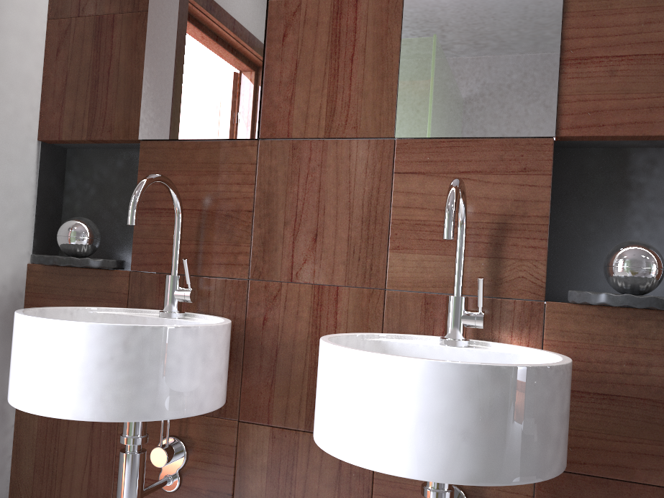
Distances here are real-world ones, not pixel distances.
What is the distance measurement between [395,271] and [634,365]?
481 millimetres

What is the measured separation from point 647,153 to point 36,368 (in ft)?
4.05

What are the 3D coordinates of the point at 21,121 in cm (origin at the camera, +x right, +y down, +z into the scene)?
(-78, -32, 159)

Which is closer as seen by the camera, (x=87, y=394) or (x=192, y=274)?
(x=87, y=394)

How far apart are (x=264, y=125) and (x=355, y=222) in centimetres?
31

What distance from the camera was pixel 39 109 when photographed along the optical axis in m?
1.65

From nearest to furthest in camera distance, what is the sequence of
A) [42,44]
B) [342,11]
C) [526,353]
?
1. [526,353]
2. [342,11]
3. [42,44]

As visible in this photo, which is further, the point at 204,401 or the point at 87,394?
the point at 204,401

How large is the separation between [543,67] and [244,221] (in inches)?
27.6

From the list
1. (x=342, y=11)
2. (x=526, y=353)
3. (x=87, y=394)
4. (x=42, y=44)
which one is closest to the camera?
(x=87, y=394)

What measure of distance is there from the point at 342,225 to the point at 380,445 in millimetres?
575

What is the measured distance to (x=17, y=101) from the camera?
5.18ft

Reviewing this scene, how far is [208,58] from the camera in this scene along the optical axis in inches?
58.8

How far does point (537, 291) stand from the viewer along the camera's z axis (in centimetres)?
124

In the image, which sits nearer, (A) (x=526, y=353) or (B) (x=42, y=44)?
(A) (x=526, y=353)

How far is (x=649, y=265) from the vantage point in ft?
3.70

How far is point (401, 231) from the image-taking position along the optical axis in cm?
133

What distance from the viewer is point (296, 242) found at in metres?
1.40

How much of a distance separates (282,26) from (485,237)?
0.66 metres

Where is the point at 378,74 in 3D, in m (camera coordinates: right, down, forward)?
(0.10, -0.37, 1.36)

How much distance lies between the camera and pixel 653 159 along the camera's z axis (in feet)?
4.25

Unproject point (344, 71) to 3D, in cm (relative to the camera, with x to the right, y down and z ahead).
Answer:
(3, -38, 139)

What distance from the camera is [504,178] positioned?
50.0 inches
